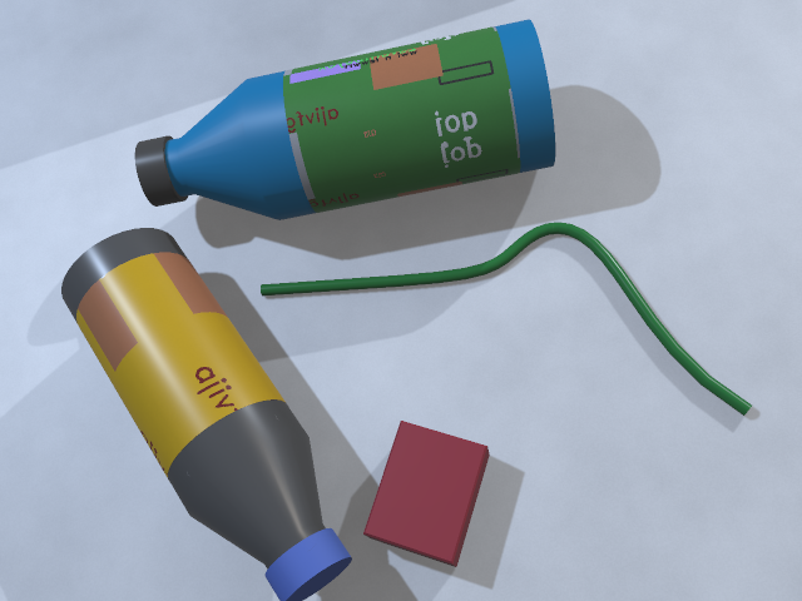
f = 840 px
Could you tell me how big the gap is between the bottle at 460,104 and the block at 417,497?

99 mm

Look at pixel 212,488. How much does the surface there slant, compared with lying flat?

33 degrees

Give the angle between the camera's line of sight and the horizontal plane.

67 degrees

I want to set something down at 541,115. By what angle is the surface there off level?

50 degrees

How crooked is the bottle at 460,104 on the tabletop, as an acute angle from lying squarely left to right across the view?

8 degrees

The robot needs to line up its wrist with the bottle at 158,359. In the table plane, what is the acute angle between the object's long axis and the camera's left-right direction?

54 degrees

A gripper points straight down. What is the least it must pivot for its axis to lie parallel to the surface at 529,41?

82 degrees

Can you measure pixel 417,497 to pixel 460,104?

157 mm

